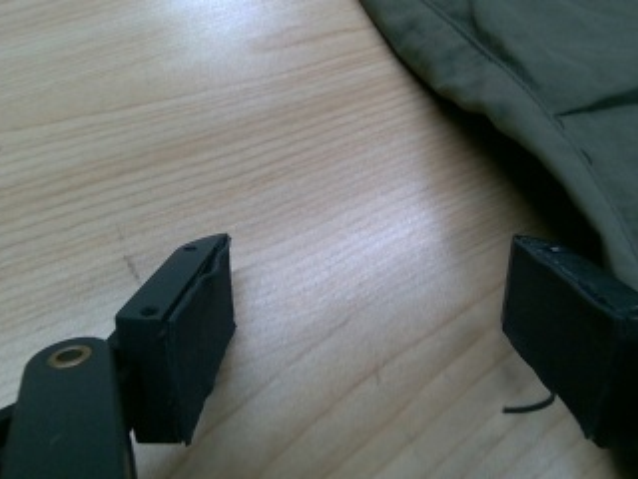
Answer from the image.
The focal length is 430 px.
How far apart are the surface at 44,262 and the surface at 623,92 in real space, point to point?
165 millimeters.
Estimate the distance that separates the surface at 455,122 and the surface at 567,300.
81 millimeters.
What's the distance to the surface at 292,238 from the camera position?
118 millimeters.
how far away is the surface at 44,262 from the camera in this shot
110 millimeters.
